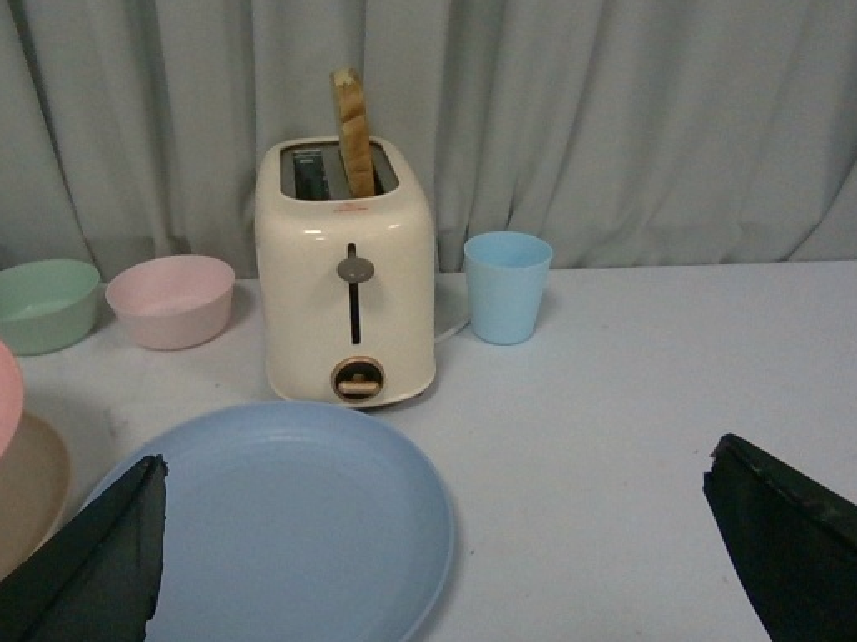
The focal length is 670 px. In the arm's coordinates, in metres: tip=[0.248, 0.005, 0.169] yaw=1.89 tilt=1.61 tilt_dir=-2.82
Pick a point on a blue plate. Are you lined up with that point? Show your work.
Blue plate: pixel (310, 534)
Spot straight below the gripper: below the picture
Gap right in the picture ≈ -0.046 m
Gap up in the picture ≈ 0.221 m
Picture right, in the arm's axes = (cos(yaw), sin(yaw)) = (cos(1.89), sin(1.89)) = (-0.314, 0.949)
Picture up, in the arm's axes = (-sin(yaw), cos(yaw)) = (-0.949, -0.314)
Move = gap right × picture right + gap up × picture up = -0.046 × (-0.314, 0.949) + 0.221 × (-0.949, -0.314) = (-0.195, -0.113) m
Goal = tip + move = (0.248, 0.005) + (-0.195, -0.113) = (0.053, -0.108) m
Length of the move = √((-0.195)² + (-0.113)²) = 0.225 m
Lined up (within 0.02 m)? 0.225 ≥ 0.02, so no
